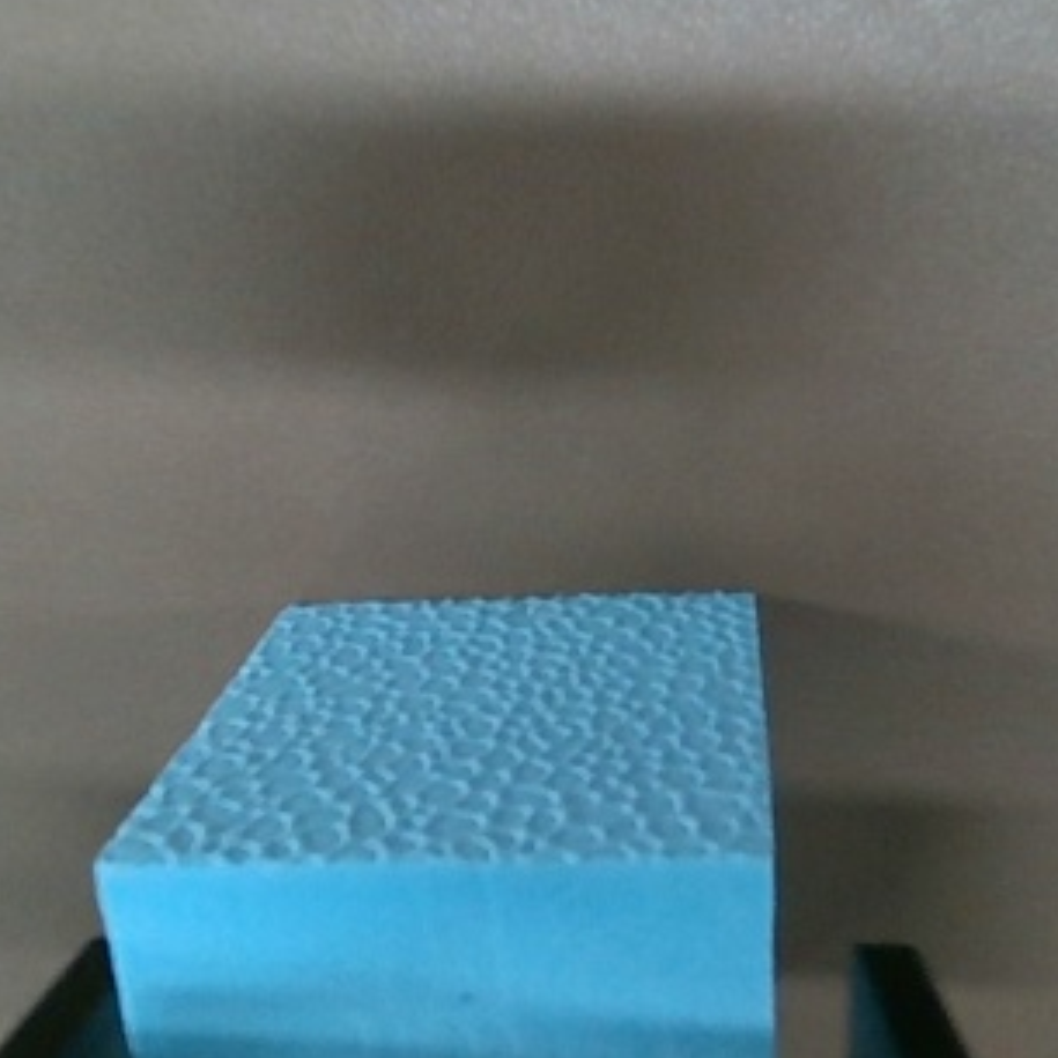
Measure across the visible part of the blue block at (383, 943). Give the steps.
Real size ≈ 5.9 cm
Endpoints: (112, 943), (768, 943)
Size in the image = 768 - 112 = 656 px
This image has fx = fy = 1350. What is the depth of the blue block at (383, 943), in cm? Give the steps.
Distance from the camera = focal length × real size / size in the image = 1350 × 5.9 / 656 = 12.1 cm
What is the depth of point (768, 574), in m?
0.17
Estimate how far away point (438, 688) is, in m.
0.15
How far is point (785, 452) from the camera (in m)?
0.16
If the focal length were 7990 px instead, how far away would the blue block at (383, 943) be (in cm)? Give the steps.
Distance from the camera = focal length × real size / size in the image = 7990 × 5.9 / 656 = 71.9 cm
